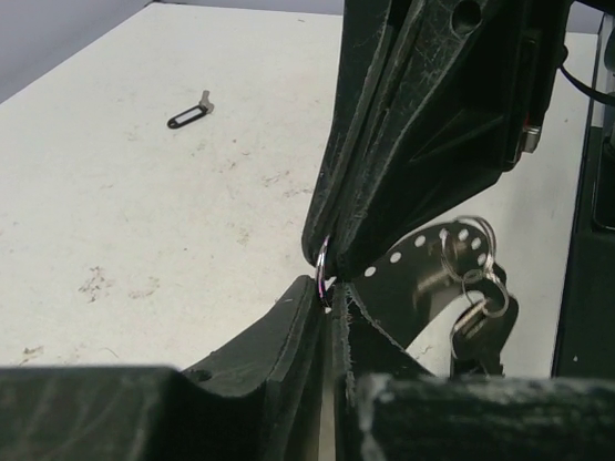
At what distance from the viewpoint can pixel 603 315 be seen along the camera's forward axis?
12.21 inches

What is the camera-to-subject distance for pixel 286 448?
0.070 m

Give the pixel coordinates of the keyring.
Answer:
(320, 268)

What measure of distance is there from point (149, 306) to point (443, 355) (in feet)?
0.740

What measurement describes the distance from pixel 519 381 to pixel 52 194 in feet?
1.789

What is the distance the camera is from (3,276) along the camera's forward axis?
1.412ft

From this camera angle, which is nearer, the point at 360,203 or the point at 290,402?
the point at 290,402

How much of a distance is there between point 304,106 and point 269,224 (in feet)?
0.603

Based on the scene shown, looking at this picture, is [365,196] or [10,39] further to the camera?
[10,39]

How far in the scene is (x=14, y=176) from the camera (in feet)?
1.752

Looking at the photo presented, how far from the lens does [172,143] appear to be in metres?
0.534

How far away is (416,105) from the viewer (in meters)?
0.132

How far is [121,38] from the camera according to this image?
29.75 inches

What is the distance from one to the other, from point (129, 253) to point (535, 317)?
33.1cm

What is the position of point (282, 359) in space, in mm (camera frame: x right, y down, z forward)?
(-4, 22, 83)

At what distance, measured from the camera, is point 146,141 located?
54.4cm

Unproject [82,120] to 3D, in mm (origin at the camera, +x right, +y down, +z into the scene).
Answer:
(-270, -133, 599)

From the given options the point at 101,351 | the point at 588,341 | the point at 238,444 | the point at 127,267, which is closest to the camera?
the point at 238,444
